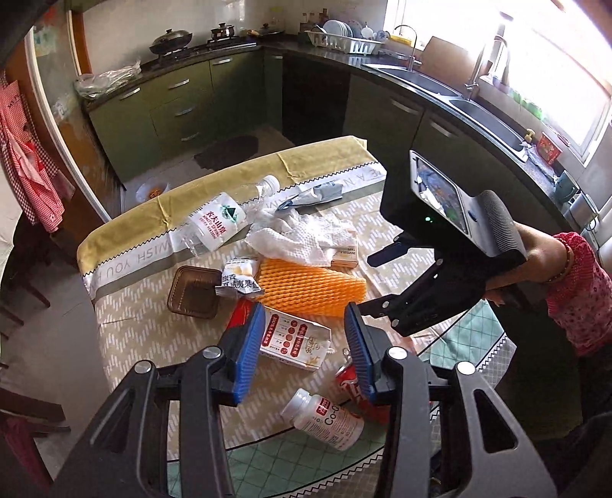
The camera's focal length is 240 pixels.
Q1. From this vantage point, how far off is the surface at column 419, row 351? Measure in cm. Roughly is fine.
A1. 27 cm.

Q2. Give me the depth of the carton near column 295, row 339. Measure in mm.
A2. 249 mm.

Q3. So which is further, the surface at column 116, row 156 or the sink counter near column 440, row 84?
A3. The surface at column 116, row 156.

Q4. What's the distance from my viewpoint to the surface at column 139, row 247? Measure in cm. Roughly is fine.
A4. 34 cm.

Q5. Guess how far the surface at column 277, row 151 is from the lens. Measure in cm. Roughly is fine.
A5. 162 cm.

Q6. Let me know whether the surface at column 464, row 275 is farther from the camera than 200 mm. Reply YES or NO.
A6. NO.

